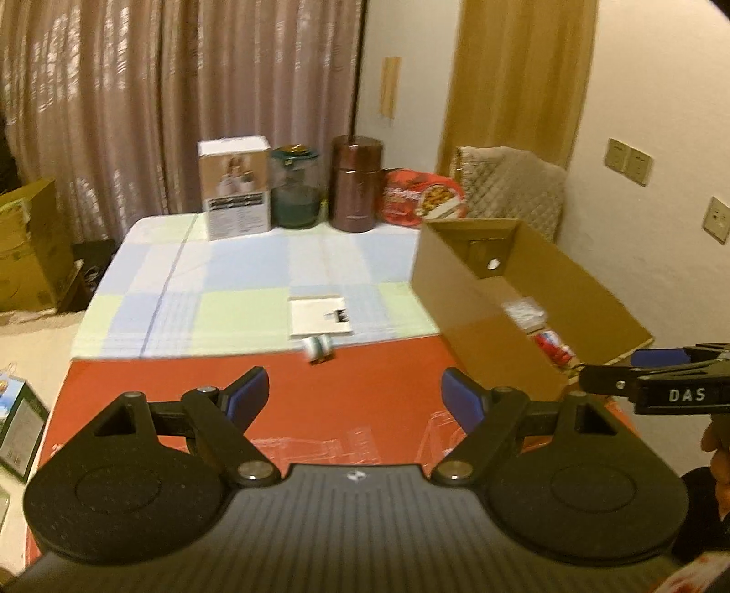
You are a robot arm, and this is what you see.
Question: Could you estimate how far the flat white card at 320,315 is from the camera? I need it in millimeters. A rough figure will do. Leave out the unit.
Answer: 505

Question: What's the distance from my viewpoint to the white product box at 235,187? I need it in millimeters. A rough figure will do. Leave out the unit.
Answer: 599

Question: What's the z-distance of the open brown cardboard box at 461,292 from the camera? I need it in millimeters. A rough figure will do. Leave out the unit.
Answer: 423

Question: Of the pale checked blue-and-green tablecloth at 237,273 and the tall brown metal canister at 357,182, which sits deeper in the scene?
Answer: tall brown metal canister

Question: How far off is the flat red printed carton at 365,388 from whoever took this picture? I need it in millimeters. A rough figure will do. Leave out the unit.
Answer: 408

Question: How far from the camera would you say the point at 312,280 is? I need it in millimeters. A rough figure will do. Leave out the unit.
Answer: 573

